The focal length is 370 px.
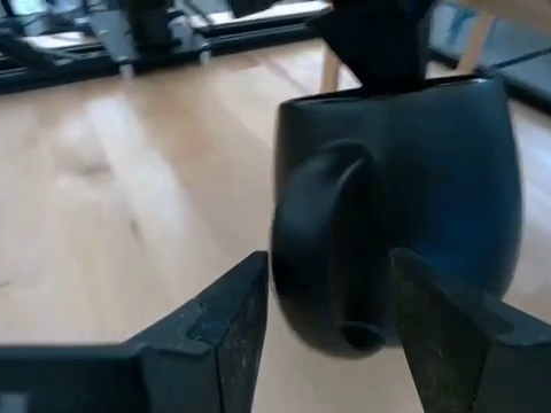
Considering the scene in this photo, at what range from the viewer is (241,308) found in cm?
7.2

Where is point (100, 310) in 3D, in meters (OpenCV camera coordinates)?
(-0.109, 0.065, 0.239)

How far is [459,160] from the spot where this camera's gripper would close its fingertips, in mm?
60

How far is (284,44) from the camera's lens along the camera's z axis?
1.914 feet

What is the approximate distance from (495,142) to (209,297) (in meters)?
0.112

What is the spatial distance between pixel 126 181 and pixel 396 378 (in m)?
0.262

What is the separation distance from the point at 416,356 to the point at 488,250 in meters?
0.063

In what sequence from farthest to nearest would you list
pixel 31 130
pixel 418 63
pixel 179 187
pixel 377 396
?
pixel 31 130 > pixel 179 187 > pixel 377 396 > pixel 418 63

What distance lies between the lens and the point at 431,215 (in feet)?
0.402

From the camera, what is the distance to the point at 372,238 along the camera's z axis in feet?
0.386

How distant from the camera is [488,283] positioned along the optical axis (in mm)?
131

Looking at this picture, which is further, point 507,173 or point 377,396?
point 377,396

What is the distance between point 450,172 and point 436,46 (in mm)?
515

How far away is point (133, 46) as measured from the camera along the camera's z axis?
49.2cm

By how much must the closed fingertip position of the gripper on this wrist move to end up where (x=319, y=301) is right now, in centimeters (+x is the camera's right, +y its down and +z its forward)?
(-0.4, 0.7, -0.7)

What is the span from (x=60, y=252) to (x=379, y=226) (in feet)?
0.799

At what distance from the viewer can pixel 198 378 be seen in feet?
0.164

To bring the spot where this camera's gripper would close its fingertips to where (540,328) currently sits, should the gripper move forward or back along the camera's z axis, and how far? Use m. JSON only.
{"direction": "back", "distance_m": 0.049}

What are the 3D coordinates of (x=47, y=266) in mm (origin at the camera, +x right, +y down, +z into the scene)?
(-156, 42, 263)

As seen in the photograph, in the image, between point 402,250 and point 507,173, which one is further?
point 507,173

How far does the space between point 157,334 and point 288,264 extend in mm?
46

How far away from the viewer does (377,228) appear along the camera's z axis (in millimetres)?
119

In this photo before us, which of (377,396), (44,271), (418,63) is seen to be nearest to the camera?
(418,63)

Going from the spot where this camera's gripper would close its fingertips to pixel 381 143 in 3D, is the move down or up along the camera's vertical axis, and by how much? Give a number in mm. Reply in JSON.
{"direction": "up", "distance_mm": 39}

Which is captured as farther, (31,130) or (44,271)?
(31,130)

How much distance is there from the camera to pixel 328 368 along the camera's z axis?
0.689 ft

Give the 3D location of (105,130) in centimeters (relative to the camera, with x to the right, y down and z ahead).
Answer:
(-17.6, -7.9, 39.4)
